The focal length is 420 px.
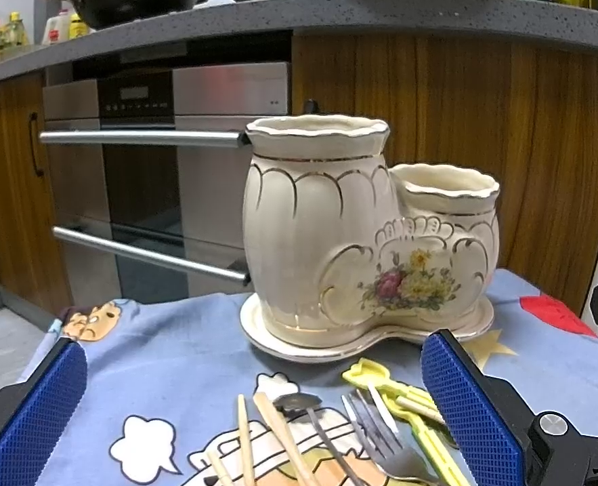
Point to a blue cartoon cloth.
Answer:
(188, 386)

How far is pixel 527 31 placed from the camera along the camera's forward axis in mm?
372

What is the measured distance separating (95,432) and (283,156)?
18.5cm

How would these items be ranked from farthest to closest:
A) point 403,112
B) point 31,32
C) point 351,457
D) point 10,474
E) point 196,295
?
point 31,32 > point 196,295 > point 403,112 > point 351,457 > point 10,474

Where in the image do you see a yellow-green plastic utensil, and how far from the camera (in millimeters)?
[391,389], 231 millimeters

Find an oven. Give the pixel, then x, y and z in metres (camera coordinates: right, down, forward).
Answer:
(175, 175), at (-0.205, -0.111, 0.665)

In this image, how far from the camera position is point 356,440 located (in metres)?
0.210

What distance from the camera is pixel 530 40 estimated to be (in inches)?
15.43

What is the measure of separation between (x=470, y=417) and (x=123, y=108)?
72.6 centimetres

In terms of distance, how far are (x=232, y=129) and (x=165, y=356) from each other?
412 mm

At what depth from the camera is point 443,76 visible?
45.4 centimetres

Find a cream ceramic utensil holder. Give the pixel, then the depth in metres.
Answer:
(364, 243), 0.226 metres

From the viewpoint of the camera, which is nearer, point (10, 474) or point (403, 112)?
point (10, 474)

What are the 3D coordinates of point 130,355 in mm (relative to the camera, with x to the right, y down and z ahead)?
(-110, 76, 254)

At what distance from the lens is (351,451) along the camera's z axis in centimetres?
20.2

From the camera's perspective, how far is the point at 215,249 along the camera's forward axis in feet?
2.234

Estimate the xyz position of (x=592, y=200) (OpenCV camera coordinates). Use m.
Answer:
(0.368, -0.046, 0.424)

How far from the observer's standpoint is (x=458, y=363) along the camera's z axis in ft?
0.322

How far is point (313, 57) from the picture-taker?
0.509 meters

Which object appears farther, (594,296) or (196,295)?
(196,295)

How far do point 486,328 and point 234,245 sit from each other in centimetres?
46.0
